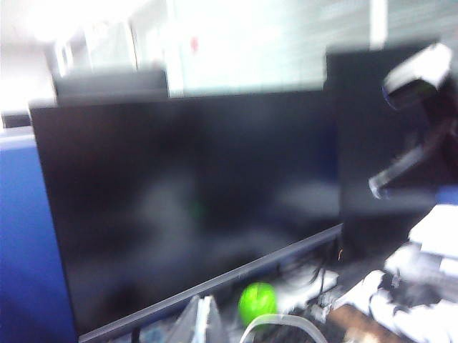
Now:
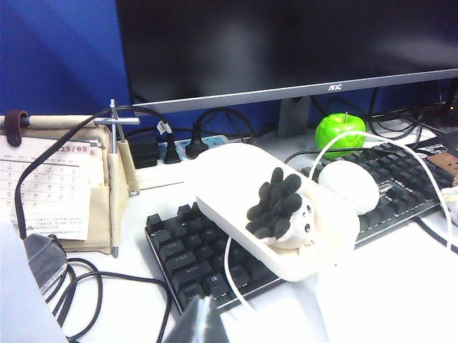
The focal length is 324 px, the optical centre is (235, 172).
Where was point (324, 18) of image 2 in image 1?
[224, 228]
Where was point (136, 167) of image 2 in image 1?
out of view
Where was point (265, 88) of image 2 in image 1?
[192, 285]
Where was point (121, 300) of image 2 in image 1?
out of view
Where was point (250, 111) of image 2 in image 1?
hidden
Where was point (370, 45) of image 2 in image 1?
[263, 234]
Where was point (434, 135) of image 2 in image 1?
[335, 276]
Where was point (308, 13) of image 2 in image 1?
[212, 229]
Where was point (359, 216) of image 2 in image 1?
out of view
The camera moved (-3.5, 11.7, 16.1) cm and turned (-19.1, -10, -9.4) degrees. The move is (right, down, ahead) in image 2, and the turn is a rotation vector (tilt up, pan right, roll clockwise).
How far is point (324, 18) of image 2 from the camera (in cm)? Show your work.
In image 1: (224, 228)
Lens distortion: small
With the camera's turn undone = (224, 228) rotated by (19.1, 10, 9.4) degrees = (281, 121)
Parallax in y = 121 - 18 = 103 px
Pixels from centre = 121 - 172 = -51 px
Depth = (focal length * move down - pixels from centre * move ahead) / parallax = (324 * 11.7 - (-51) * 16.1) / 103 = (3790.8 - (-821.1)) / 103 = 4611.9 / 103 = 44.8 cm
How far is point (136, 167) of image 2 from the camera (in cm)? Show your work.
In image 1: out of view, so can't triangulate
Depth ≈ 48.6 cm
